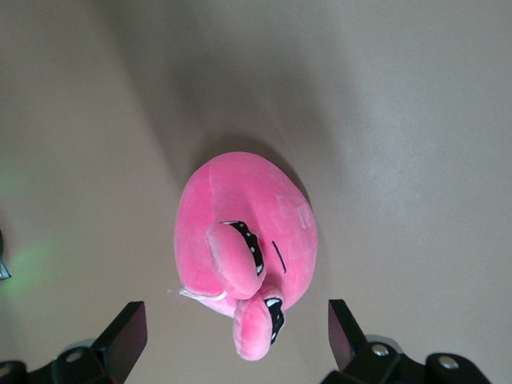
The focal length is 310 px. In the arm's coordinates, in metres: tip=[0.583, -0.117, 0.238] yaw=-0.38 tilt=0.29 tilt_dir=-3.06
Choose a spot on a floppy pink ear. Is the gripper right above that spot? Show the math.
Floppy pink ear: pixel (235, 250)
Going straight down, the gripper lands at: (282, 223)
Offset right in the picture ≈ -0.020 m
Offset up in the picture ≈ 0.005 m (measured parallel to the ground, though from here the point appears below the landing spot)
Picture right, in the arm's axes = (cos(yaw), sin(yaw)) = (cos(-0.38), sin(-0.38)) = (0.929, -0.371)
Picture up, in the arm's axes = (-sin(yaw), cos(yaw)) = (0.371, 0.929)
Move = offset right × picture right + offset up × picture up = -0.020 × (0.929, -0.371) + 0.005 × (0.371, 0.929) = (-0.017, 0.012) m
Target = tip + move = (0.583, -0.117) + (-0.017, 0.012) = (0.566, -0.105) m
Distance to move = √((-0.017)² + 0.012²) = 0.021 m
Lined up (within 0.02 m)? 0.021 ≥ 0.02, so no
